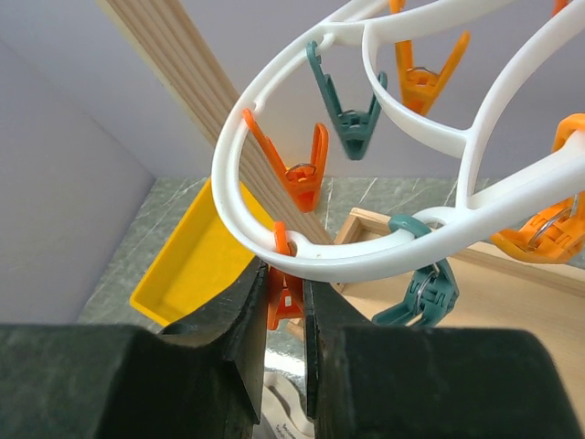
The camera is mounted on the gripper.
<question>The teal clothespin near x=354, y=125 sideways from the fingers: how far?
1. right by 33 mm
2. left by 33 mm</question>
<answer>1</answer>
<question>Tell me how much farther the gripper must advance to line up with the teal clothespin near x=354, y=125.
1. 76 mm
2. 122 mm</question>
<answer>1</answer>
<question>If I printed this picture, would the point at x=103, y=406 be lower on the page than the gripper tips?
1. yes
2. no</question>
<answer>1</answer>
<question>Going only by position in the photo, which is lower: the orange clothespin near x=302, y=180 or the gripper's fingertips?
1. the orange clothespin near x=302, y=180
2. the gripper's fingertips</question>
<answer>2</answer>
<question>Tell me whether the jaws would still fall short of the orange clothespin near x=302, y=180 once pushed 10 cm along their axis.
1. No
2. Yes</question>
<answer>1</answer>
